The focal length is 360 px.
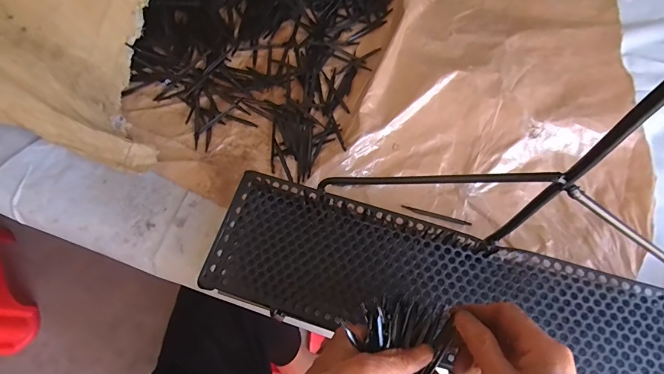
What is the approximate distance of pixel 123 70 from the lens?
0.57 metres

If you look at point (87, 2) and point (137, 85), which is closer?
point (87, 2)

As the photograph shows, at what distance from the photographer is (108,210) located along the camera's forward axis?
513mm

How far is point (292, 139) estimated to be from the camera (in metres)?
0.55

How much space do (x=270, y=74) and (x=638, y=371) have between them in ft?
1.97

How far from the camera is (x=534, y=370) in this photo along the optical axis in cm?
25.3

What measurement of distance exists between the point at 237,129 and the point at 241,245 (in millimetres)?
221

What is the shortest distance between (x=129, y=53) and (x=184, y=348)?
1.500 ft

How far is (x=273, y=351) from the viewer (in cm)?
50.1

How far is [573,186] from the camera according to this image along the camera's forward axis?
0.933ft

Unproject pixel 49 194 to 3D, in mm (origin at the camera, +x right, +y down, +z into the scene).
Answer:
(-412, 11, 525)

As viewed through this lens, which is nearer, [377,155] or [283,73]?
[377,155]

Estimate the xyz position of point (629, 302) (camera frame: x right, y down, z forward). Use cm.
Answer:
(31.7, 12.3, 38.2)

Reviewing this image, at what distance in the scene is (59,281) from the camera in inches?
39.20

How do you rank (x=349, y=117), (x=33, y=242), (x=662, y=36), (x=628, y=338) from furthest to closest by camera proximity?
1. (x=33, y=242)
2. (x=662, y=36)
3. (x=349, y=117)
4. (x=628, y=338)

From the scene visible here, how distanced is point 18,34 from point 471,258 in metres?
0.65

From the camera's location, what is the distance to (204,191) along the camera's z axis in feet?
1.71

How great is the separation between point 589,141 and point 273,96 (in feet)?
1.59

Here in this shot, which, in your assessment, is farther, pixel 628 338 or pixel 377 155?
pixel 377 155

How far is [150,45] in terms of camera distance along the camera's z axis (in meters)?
0.60

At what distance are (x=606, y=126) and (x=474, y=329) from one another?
436 millimetres

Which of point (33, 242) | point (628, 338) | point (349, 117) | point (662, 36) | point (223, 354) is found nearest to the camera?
point (628, 338)

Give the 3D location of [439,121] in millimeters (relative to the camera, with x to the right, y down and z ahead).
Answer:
(162, -99, 542)
